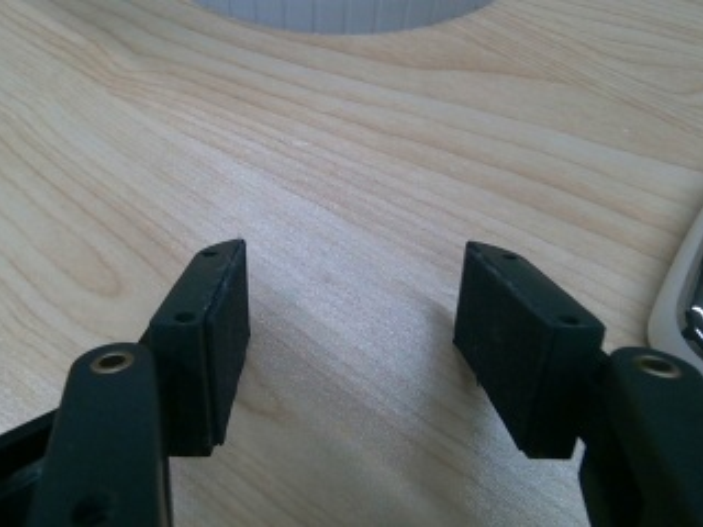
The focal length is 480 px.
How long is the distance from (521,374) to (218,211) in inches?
3.27

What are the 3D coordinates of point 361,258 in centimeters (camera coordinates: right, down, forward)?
(0.2, -0.1, 11.9)

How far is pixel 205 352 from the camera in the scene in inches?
2.63

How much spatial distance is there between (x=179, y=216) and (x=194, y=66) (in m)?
0.06

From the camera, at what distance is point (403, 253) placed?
0.12 m

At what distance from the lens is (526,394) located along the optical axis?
7.5cm

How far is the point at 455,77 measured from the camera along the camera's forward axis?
15.5 centimetres

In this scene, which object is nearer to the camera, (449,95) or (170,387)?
(170,387)

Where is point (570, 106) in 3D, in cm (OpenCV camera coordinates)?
(6.7, -4.8, 15.2)

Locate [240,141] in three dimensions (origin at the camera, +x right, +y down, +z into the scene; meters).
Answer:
(-0.032, -0.035, 0.136)

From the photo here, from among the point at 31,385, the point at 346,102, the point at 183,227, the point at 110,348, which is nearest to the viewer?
the point at 110,348

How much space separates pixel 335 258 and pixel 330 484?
5.1 centimetres

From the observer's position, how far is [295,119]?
0.14 m

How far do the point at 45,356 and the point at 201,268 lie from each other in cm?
5.0

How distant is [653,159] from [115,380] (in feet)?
0.49

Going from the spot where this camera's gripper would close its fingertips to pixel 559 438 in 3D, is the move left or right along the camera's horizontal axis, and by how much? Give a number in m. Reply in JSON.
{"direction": "right", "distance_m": 0.032}

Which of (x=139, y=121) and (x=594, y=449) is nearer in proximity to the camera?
(x=594, y=449)

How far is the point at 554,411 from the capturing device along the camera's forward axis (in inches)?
2.91

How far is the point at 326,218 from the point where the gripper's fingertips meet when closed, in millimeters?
23

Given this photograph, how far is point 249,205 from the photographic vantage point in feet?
0.41

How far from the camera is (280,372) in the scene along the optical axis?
104 millimetres

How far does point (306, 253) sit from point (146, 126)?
65 millimetres

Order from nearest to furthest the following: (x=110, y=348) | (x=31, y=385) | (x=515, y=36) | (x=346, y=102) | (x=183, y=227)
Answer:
1. (x=110, y=348)
2. (x=31, y=385)
3. (x=183, y=227)
4. (x=346, y=102)
5. (x=515, y=36)

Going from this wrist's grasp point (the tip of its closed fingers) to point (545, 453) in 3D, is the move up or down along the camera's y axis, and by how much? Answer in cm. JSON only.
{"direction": "down", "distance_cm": 2.3}

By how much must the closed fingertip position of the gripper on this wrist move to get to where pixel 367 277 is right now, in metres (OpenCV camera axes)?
(0.004, -0.003, 0.004)

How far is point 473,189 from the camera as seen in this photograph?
132mm

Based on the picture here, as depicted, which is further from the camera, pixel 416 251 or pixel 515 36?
pixel 515 36
